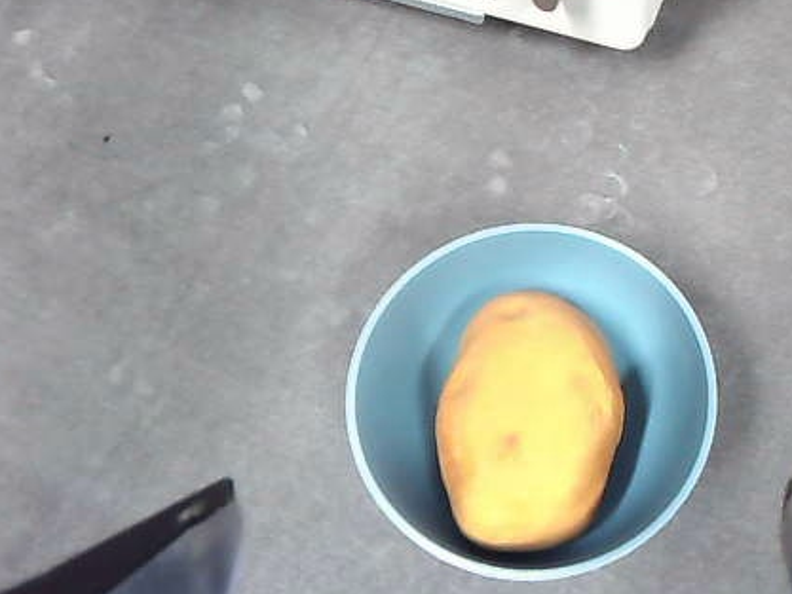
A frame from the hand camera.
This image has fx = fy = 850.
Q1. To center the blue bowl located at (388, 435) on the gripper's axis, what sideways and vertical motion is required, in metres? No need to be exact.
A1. The in-plane displacement from the gripper axis to the blue bowl located at (388, 435) amounts to 0.04 m left and 0.07 m down.

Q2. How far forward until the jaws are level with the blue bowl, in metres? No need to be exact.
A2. The forward distance from the fingertips along the gripper's pointing direction to the blue bowl is 0.15 m.

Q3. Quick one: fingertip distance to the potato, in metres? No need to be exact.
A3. From the fingertips, the distance to the potato comes to 0.14 m.

